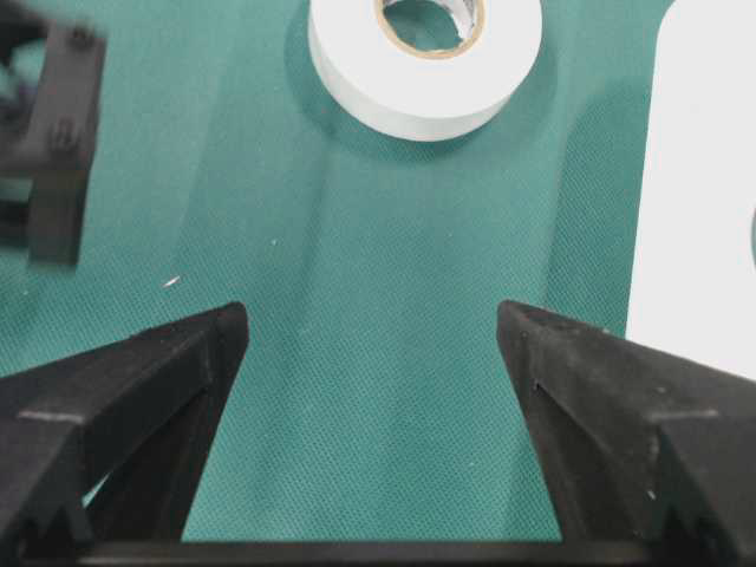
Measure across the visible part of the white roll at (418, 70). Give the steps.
Physical span ≈ 6.8 cm
Opposite edges: (318, 70), (528, 70)
Span in the image = 528 − 318 = 210 px
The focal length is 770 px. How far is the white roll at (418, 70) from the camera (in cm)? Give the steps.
Distance = focal length × physical span / span in the image = 770 × 6.8 / 210 = 24.9 cm
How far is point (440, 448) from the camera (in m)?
0.236
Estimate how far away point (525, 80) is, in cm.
26.8
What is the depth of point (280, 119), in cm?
25.2
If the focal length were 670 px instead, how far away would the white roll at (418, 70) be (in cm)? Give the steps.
Distance = focal length × physical span / span in the image = 670 × 6.8 / 210 = 21.7 cm
